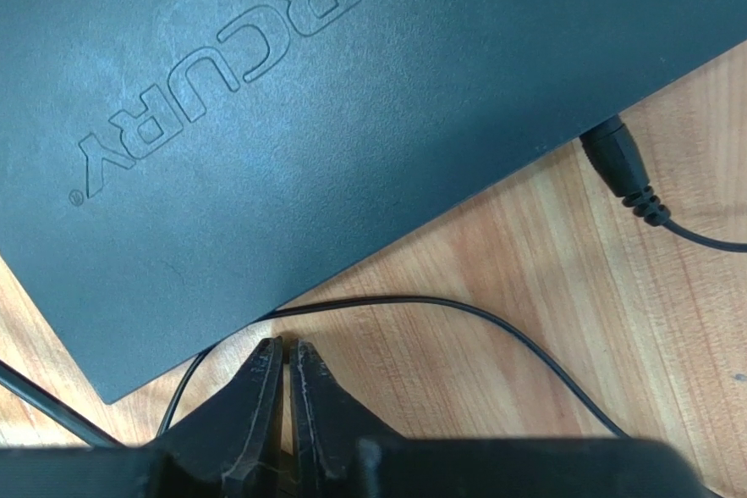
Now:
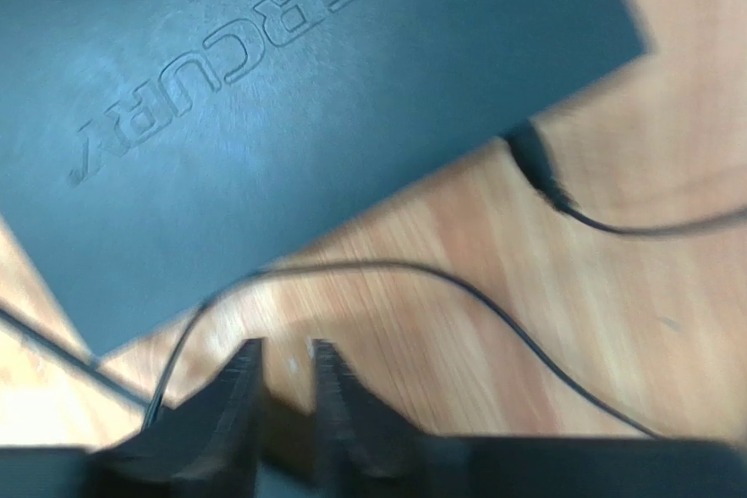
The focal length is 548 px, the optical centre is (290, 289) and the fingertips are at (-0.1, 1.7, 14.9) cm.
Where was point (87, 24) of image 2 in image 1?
[84, 20]
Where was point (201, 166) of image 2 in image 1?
[219, 180]
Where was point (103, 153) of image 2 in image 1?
[107, 169]
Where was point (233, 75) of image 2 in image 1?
[253, 73]
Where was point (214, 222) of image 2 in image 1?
[236, 245]
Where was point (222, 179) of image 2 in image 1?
[244, 195]
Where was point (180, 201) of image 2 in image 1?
[196, 222]
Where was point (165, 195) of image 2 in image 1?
[179, 215]
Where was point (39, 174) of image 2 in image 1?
[36, 194]
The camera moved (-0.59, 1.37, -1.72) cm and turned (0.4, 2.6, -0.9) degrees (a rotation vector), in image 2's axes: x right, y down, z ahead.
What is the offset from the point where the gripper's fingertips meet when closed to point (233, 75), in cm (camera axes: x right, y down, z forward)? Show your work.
Match in image 1: (253, 73)
Lens distortion: small
With the camera's turn undone = (253, 73) rotated by (-0.4, -2.6, 0.9) degrees = (231, 76)
Parallax in x = 231 − 233 = -2 px, too small to triangulate
Depth ≈ 13.0 cm
Right of the camera = (x − centre x) × depth ÷ focal length = (233 − 290) × 13.0 ÷ 548 = -1.4 cm
Down from the camera = (y − centre y) × depth ÷ focal length = (75 − 289) × 13.0 ÷ 548 = -5.1 cm
From the fingertips = (right, down, depth) − fingertips = (-1.4, -5.1, 13.0) − (-0.1, 1.7, 14.9) = (-1.3, -6.8, -1.9) cm
Between the fingers? no
